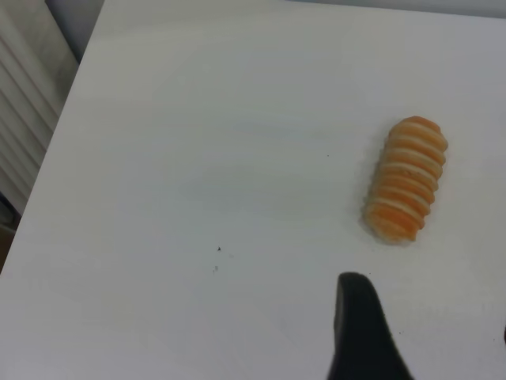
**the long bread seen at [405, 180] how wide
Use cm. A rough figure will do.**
I'd estimate 6 centimeters.

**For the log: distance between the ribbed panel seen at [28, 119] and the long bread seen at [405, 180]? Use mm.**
approx 553 millimeters

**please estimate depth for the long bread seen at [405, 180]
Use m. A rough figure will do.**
Depth: 0.48 meters.

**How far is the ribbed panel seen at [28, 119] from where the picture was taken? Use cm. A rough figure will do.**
About 73 centimeters.

